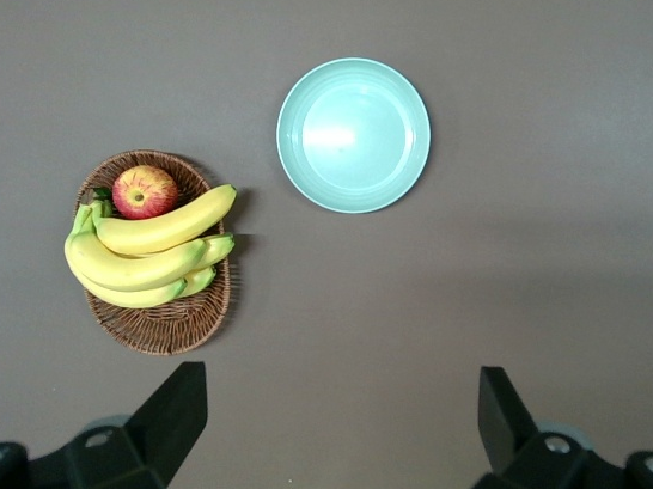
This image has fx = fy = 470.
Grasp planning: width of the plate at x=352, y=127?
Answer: Something like 0.198 meters.
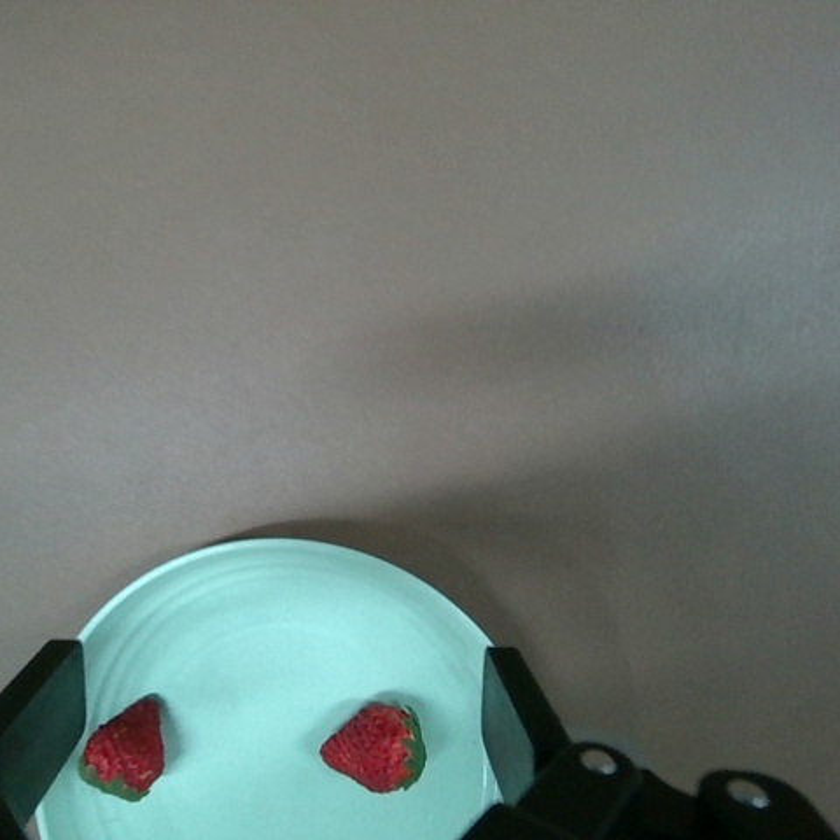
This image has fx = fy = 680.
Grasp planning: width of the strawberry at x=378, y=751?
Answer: Something like 0.032 meters.
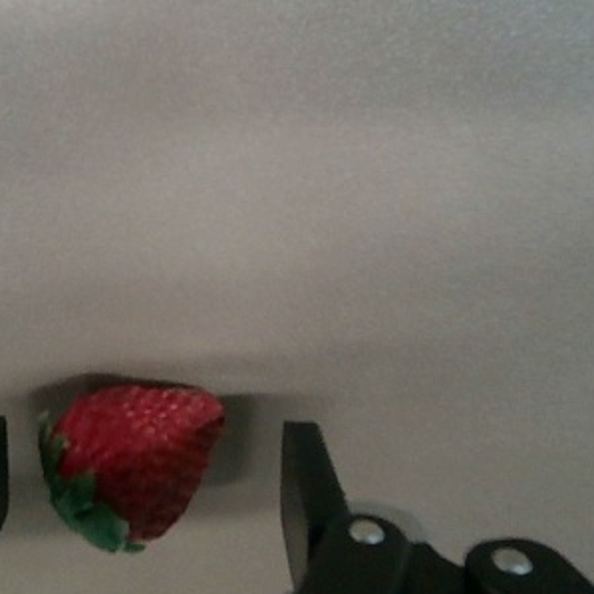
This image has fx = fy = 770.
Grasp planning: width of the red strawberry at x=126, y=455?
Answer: Something like 0.031 meters.
